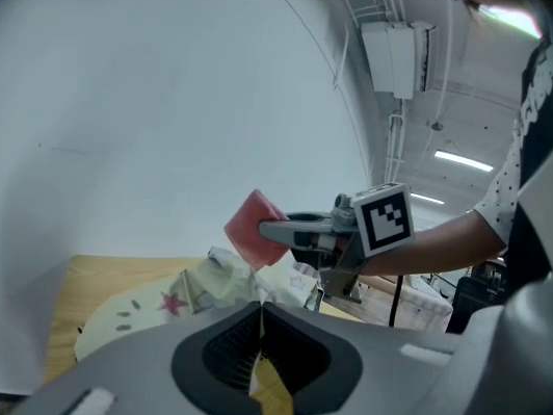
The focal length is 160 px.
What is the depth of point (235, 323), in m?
0.076
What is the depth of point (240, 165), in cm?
55.7
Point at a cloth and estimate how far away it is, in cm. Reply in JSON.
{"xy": [256, 251], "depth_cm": 24.5}
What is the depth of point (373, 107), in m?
1.797
